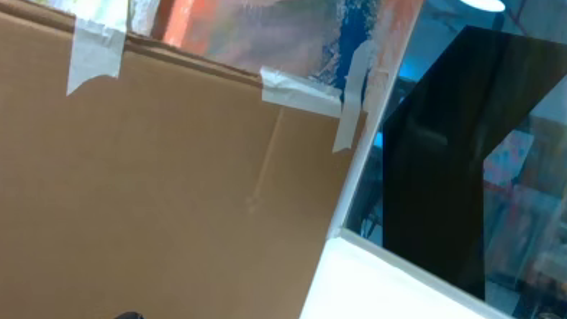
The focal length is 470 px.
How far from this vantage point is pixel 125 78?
0.50 meters

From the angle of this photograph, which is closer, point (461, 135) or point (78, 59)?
point (78, 59)

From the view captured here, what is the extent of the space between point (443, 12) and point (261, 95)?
0.39m

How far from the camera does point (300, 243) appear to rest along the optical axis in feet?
2.67

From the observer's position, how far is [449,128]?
77.4cm

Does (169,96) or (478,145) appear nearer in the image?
(169,96)

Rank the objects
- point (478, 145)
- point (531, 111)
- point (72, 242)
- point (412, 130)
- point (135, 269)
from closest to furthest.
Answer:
point (72, 242) → point (135, 269) → point (531, 111) → point (478, 145) → point (412, 130)

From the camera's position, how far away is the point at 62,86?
18.18 inches

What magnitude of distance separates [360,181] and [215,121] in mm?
371

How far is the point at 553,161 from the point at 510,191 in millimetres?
78

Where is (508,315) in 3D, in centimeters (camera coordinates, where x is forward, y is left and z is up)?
(68.2, -34.9, -24.2)

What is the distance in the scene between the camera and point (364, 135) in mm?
846

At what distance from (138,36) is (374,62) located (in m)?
0.43

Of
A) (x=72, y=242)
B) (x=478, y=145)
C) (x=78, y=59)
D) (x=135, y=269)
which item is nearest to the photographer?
(x=78, y=59)

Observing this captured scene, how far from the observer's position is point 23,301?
50.4cm

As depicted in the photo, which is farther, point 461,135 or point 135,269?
point 461,135

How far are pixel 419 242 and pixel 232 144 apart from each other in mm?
381

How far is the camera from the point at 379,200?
0.85 metres

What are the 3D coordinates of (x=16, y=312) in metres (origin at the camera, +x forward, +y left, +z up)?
(0.504, 0.272, -0.158)

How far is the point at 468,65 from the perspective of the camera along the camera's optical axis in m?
0.76

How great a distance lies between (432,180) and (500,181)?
0.12 meters

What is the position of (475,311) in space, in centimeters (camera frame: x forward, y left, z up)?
(70.6, -30.5, -24.1)

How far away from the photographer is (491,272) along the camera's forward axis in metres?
0.70
